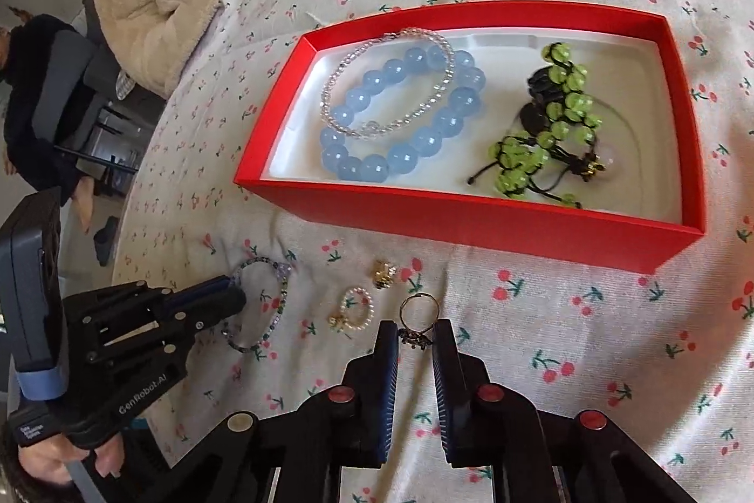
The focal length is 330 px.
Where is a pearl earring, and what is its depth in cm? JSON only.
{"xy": [356, 307], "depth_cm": 16.1}
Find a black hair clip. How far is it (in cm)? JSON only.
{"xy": [539, 87], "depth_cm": 9.9}
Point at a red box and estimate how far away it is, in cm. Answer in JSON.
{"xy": [468, 211], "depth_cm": 9.9}
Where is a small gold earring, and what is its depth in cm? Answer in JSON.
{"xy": [384, 272], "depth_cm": 16.0}
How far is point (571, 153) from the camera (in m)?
0.100
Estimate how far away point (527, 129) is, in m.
0.113
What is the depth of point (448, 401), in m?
0.078
